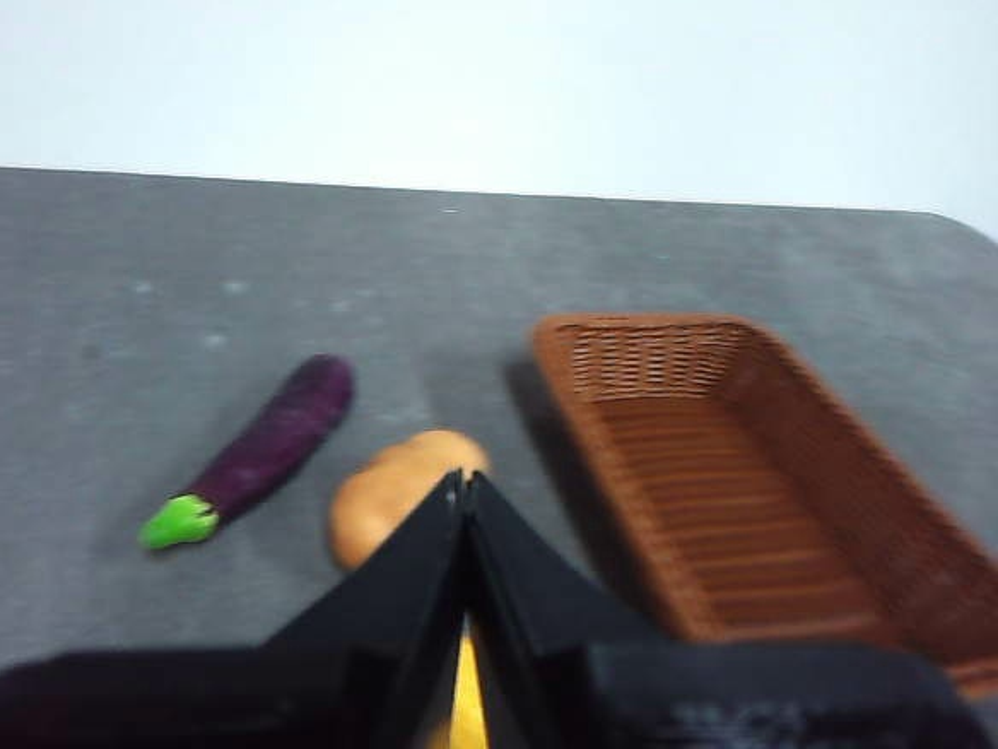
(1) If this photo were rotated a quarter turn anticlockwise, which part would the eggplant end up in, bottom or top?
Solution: Bottom.
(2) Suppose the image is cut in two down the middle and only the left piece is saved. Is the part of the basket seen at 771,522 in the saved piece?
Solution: No.
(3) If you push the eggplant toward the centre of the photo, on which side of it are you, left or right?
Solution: Left.
